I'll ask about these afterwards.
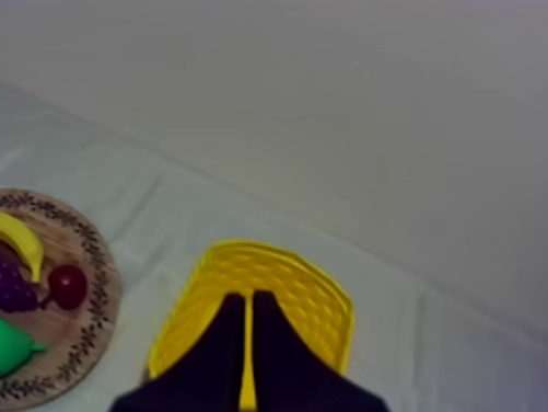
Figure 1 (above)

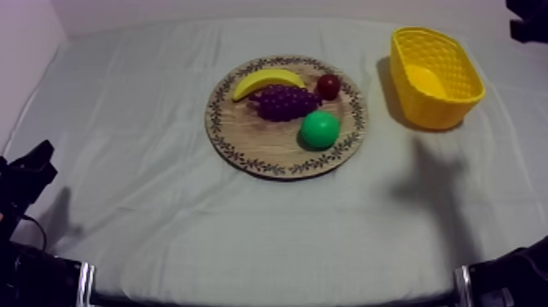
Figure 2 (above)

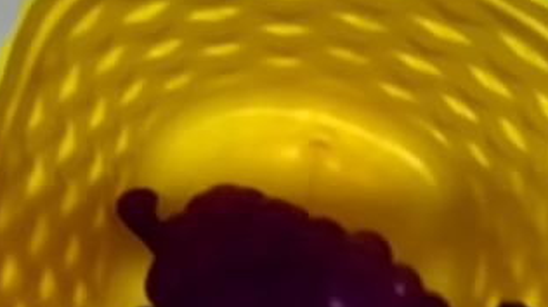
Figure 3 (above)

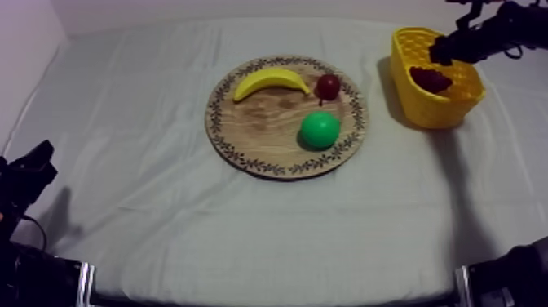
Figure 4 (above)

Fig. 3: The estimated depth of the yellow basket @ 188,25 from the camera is 21 cm.
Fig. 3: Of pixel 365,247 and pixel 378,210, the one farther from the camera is pixel 378,210.
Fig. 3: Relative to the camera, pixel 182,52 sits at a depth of 23 cm.
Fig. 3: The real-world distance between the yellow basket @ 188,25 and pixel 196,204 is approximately 6 cm.
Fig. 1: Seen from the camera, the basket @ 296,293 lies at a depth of 50 cm.
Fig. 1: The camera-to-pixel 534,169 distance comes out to 53 cm.
